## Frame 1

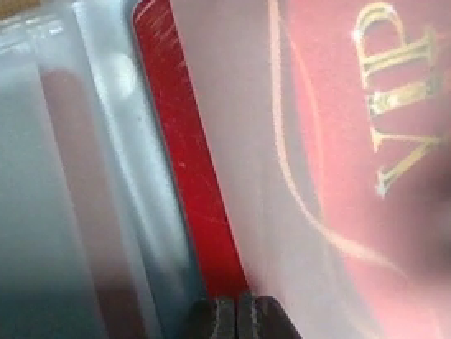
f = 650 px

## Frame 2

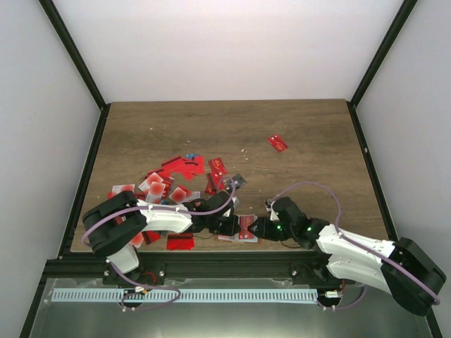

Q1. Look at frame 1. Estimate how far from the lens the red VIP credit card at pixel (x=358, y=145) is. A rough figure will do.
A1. 0.09 m.

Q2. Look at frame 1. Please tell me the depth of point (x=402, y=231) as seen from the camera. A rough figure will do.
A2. 0.10 m.

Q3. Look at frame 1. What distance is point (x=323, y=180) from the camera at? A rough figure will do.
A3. 0.09 m.

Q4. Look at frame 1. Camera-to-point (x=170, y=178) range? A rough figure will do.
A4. 0.09 m.

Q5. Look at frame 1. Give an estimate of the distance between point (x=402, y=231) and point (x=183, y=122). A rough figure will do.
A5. 0.04 m.

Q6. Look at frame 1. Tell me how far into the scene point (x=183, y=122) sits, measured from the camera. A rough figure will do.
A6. 0.08 m.

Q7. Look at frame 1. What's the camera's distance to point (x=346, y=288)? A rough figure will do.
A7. 0.10 m.

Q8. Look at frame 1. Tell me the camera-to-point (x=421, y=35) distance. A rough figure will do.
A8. 0.09 m.

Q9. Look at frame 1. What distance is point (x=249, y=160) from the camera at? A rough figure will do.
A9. 0.09 m.

